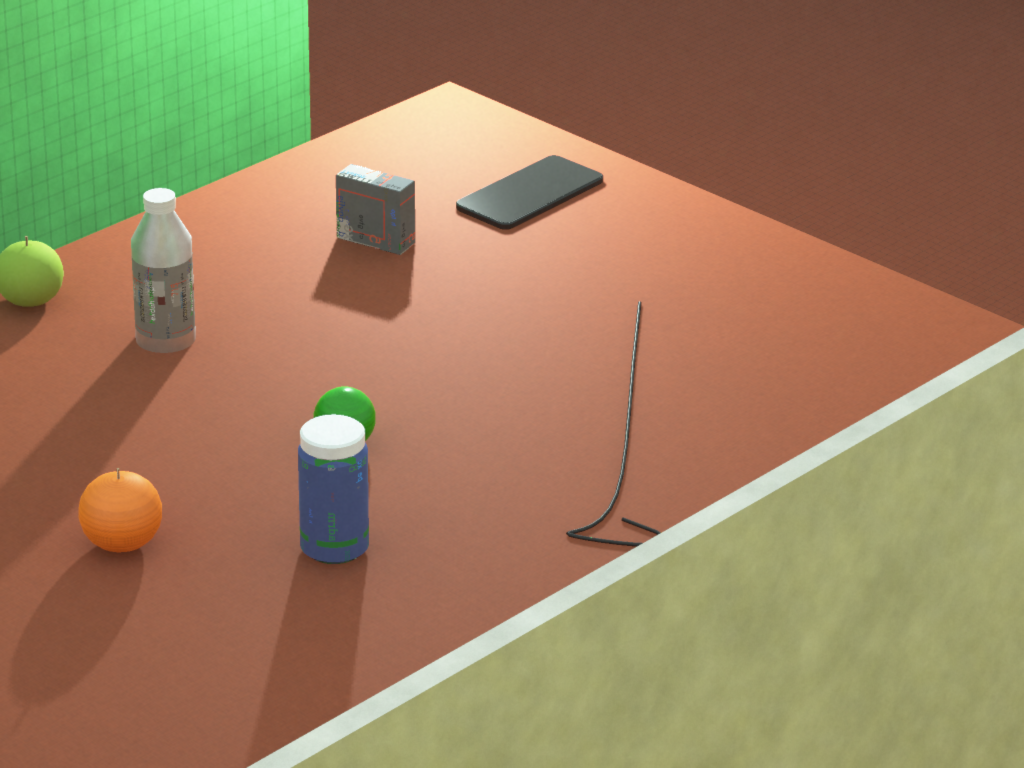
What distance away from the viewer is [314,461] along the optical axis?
3095 millimetres

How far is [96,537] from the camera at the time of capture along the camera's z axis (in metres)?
3.13

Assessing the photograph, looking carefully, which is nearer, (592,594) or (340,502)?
(592,594)

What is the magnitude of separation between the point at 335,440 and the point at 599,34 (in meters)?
2.60

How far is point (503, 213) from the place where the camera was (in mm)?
3711

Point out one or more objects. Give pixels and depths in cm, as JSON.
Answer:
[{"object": "box", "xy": [375, 209], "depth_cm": 363.7}, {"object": "bottle", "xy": [162, 277], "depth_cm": 342.8}]

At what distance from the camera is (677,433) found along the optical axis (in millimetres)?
3345

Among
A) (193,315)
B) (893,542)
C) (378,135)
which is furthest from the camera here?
(378,135)

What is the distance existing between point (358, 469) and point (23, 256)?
57.0cm

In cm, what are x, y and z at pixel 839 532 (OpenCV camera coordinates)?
(24.5, 11.1, 269.6)

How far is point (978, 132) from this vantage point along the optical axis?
531.5cm

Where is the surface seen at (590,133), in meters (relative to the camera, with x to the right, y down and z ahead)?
(0.115, -0.368, 5.302)

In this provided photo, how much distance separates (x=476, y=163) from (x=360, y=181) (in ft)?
0.76

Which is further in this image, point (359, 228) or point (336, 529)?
point (359, 228)

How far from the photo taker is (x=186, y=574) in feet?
10.27

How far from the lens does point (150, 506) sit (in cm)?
313.4

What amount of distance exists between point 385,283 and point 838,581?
0.98 meters

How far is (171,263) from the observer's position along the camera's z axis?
342.4cm
